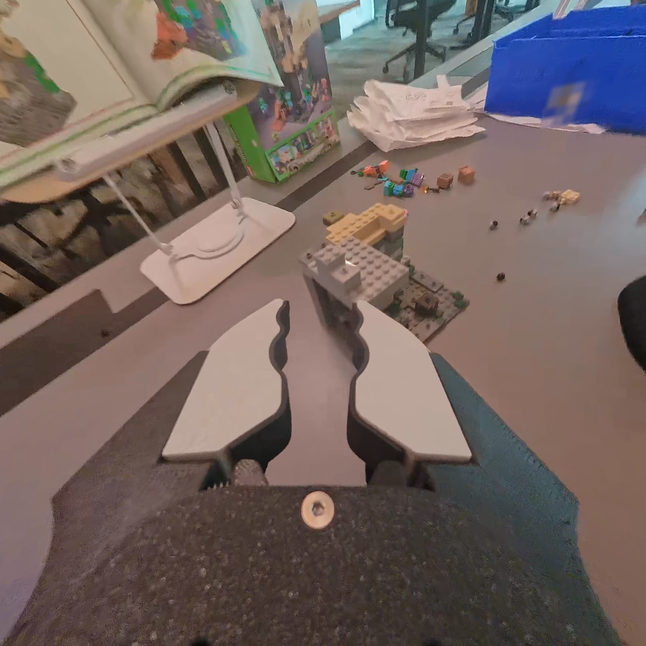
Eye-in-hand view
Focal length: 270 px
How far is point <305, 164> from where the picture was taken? 0.539m.
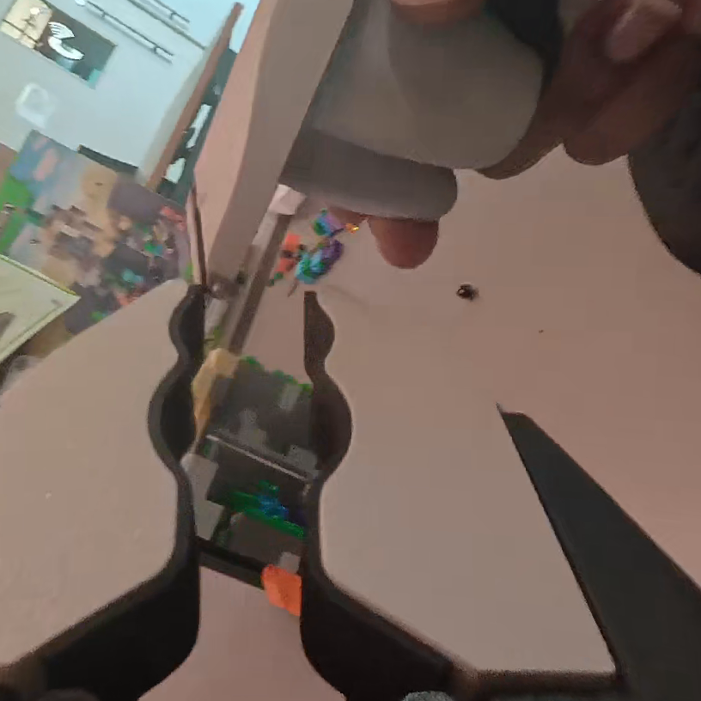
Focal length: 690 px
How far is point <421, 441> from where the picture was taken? 0.091m.
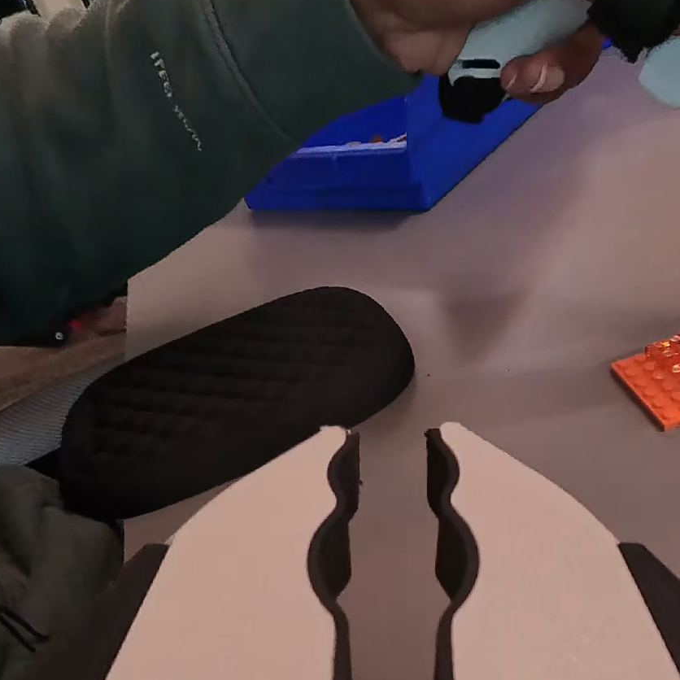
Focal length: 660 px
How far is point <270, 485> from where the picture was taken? 0.105m.
